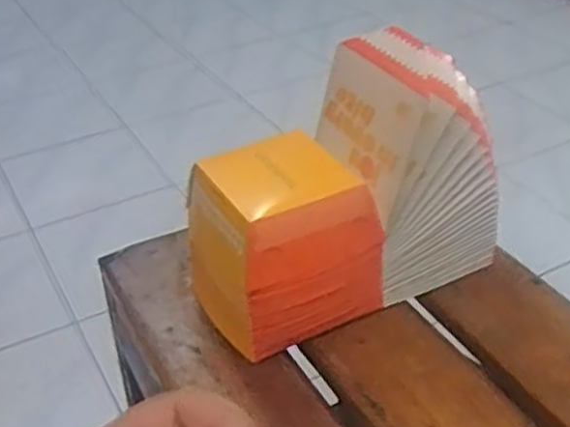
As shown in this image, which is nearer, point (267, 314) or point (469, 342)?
point (267, 314)

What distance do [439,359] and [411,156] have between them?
14.4 centimetres

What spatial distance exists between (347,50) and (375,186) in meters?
0.102

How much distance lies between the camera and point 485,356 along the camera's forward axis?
0.534 meters

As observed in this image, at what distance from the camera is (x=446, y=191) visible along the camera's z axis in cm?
54.1

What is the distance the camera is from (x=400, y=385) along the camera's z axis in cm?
51.1

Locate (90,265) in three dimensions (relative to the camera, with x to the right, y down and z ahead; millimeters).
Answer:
(-369, 98, 1426)

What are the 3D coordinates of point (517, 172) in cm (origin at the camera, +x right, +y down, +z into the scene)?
(49.8, -8.8, 162.4)

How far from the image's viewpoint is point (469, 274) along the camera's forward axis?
1.966 ft

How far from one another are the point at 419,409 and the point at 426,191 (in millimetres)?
148

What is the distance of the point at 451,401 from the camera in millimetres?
501

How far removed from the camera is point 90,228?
4.725 feet

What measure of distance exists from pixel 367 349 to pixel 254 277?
10.7 centimetres

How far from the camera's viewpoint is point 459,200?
21.73 inches

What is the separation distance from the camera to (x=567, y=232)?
5.090ft

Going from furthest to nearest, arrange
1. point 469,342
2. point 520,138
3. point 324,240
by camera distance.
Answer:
point 520,138 → point 469,342 → point 324,240

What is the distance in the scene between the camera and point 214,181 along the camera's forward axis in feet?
1.765

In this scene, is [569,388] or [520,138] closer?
[569,388]

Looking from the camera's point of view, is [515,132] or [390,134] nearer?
[390,134]

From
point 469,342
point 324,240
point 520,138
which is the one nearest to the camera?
point 324,240

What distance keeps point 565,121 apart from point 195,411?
1634 mm

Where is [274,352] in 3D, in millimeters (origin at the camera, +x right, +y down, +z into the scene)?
(-7, 96, 525)

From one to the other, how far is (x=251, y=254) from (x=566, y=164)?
131.3 centimetres
